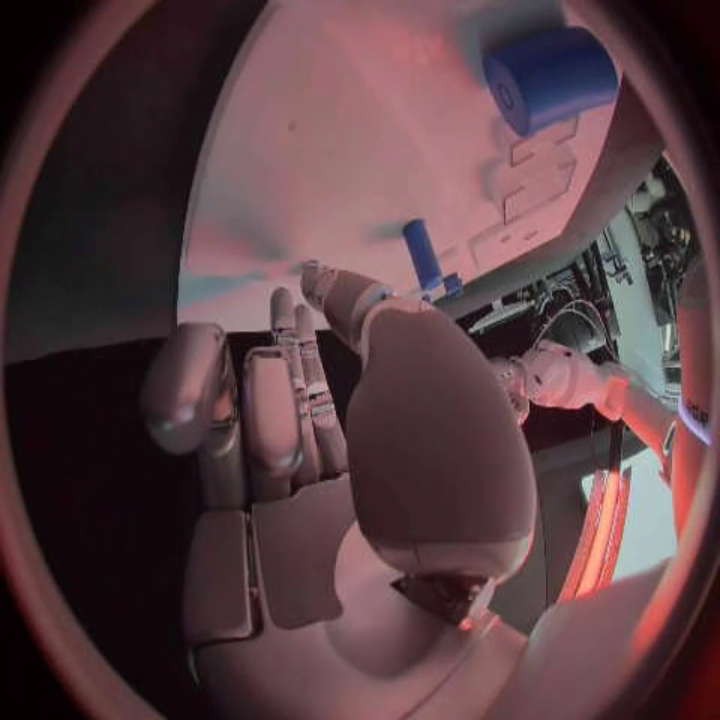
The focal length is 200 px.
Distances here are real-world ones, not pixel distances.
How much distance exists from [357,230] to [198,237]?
9.6 cm

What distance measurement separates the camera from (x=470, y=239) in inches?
6.73

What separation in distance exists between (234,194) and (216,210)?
0.01m

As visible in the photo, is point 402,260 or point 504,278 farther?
point 504,278

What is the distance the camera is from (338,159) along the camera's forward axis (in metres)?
0.07

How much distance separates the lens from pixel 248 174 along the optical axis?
6.4 cm

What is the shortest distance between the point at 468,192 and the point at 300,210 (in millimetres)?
117

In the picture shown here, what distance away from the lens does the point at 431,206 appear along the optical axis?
0.12 meters

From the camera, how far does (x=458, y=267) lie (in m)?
0.23

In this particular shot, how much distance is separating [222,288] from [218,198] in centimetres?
7.1

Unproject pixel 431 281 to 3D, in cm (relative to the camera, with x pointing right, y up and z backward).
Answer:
(4.8, 3.9, -11.7)

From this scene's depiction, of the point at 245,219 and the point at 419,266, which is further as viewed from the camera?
the point at 419,266

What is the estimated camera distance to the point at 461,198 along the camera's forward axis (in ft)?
0.38

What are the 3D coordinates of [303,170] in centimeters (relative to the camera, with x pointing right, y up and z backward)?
(-2.3, 6.9, -7.5)

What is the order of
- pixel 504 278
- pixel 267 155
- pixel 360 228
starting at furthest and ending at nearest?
pixel 504 278
pixel 360 228
pixel 267 155

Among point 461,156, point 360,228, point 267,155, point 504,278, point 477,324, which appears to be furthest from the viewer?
point 477,324

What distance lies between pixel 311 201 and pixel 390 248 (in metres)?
0.08

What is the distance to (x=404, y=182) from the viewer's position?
9.6cm

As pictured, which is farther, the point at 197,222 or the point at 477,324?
the point at 477,324

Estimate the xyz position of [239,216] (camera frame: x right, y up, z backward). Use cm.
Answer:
(-5.7, 5.7, -8.1)

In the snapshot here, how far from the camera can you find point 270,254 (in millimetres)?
116

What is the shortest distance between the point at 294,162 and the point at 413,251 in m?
0.08

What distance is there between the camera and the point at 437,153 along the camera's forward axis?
8.1cm
